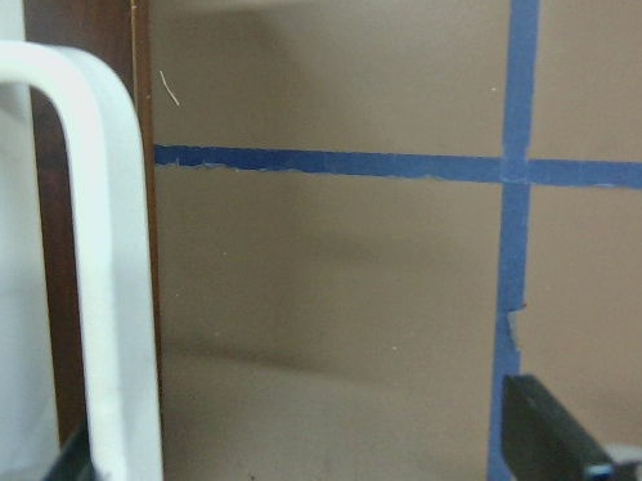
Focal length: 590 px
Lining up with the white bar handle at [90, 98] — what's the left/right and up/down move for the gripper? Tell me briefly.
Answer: 4.7 cm left and 7.7 cm up.
